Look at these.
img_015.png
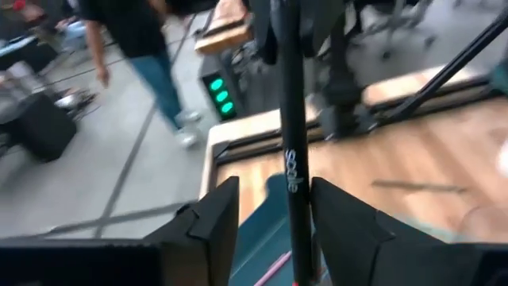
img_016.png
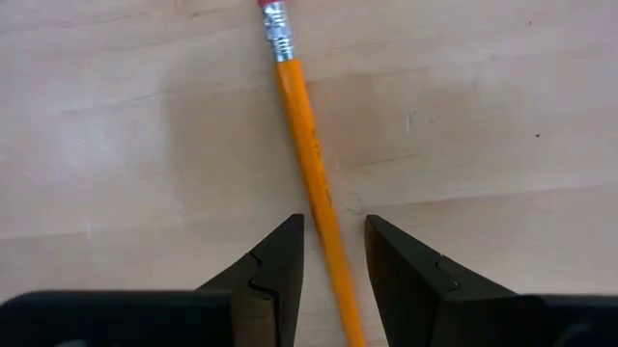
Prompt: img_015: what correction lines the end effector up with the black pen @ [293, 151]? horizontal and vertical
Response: 4mm to the right; 19mm up

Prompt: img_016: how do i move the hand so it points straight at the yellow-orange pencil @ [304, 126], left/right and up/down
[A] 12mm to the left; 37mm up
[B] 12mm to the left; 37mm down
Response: [A] 12mm to the left; 37mm up

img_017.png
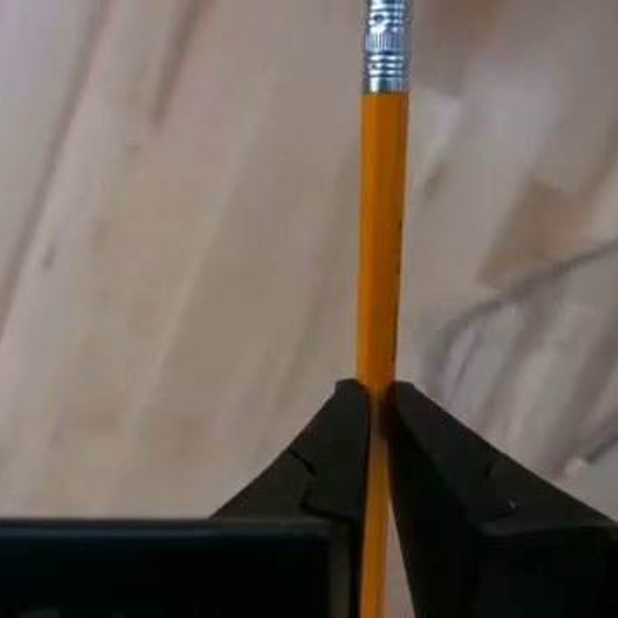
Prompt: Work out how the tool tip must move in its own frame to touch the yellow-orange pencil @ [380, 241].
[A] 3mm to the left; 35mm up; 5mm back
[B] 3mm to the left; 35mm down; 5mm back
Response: [A] 3mm to the left; 35mm up; 5mm back

